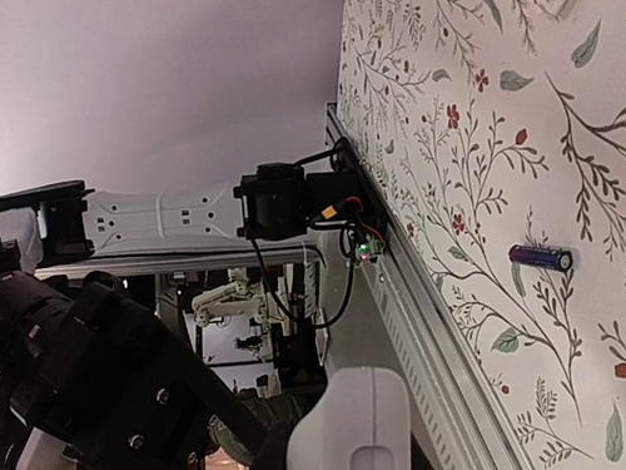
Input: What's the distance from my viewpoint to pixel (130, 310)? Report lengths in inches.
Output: 6.1 in.
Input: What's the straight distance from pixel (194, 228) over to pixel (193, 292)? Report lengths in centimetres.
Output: 97.9 cm.
